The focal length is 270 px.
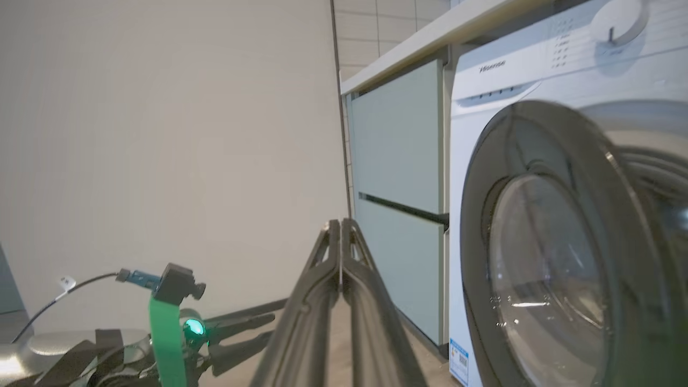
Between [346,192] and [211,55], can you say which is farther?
[346,192]

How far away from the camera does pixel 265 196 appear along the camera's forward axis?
3.682ft

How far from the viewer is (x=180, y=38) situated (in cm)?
93.1

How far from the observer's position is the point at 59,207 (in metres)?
0.883

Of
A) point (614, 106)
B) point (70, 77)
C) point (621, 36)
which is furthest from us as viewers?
point (70, 77)

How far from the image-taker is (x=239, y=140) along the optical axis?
41.41 inches

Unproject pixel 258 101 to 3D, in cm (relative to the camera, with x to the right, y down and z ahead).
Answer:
(-34.0, -36.9, 105.0)

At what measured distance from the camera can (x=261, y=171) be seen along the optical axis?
110.0 centimetres

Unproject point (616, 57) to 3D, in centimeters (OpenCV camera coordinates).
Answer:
(32.9, -16.4, 29.5)

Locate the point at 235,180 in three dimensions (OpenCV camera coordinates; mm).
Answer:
(-438, -52, 1072)

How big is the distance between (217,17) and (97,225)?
35.03 inches

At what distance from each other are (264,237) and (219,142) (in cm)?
43.7

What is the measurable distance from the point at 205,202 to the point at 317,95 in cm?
64.1

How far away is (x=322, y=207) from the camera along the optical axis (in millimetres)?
1207

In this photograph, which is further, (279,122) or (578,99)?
(279,122)

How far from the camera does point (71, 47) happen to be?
0.829 metres

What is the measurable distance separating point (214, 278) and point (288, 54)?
983 mm

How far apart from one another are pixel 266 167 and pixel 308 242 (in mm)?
388

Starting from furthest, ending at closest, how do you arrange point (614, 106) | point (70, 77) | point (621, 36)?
point (70, 77) > point (614, 106) > point (621, 36)

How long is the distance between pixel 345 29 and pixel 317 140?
1.581 feet

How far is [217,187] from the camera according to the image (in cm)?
105.5

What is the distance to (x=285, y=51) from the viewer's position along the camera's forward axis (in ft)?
3.443

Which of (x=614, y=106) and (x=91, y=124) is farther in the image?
(x=91, y=124)
